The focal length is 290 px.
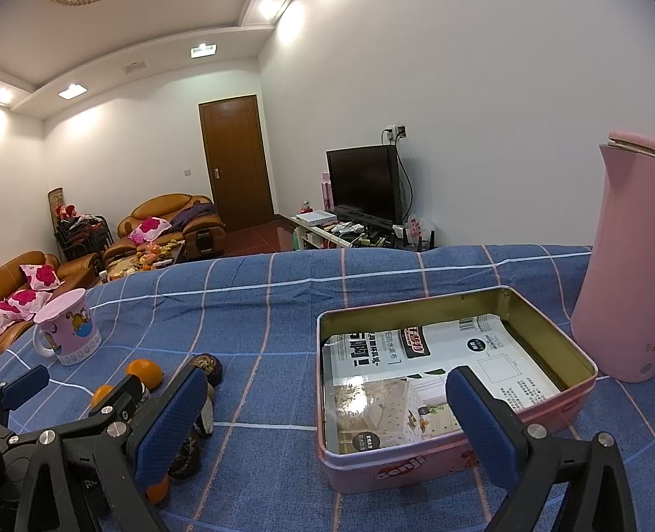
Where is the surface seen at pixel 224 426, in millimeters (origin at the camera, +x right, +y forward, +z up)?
(-84, 196, -128)

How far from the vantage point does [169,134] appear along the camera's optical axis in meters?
3.48

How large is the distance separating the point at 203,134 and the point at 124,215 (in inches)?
65.95

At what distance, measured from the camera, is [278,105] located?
3300 millimetres

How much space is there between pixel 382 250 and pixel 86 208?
465.6 cm

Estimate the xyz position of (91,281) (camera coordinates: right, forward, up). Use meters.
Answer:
(-2.570, 2.375, -0.125)

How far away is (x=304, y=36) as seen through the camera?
86.37 inches

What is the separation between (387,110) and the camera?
1.57 meters

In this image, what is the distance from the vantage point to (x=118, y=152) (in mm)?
3173

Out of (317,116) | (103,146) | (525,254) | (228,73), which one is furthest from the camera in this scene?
(228,73)

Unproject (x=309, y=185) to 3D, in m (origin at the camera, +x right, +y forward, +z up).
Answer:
(-0.189, 3.043, 0.876)

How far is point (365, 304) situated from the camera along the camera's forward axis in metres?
0.31

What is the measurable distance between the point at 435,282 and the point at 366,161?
4.900 feet

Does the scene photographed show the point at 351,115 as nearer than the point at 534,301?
No

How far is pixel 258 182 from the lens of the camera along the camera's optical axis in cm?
427.4

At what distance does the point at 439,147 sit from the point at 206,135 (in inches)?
143.58

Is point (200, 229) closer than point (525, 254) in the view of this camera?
No

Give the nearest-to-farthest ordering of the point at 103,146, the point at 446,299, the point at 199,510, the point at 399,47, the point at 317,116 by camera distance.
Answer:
1. the point at 199,510
2. the point at 446,299
3. the point at 399,47
4. the point at 317,116
5. the point at 103,146

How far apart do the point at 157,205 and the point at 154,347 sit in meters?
3.81

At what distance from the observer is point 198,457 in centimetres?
16.1

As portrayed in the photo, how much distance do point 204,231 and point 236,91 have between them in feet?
7.85

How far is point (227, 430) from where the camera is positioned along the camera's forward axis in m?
0.19

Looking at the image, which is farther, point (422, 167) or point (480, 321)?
point (422, 167)
